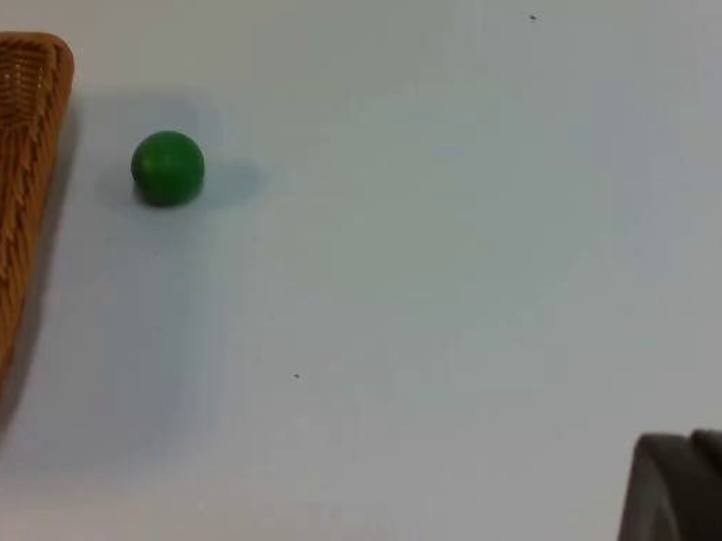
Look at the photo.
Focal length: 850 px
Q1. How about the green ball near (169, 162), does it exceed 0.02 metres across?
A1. Yes

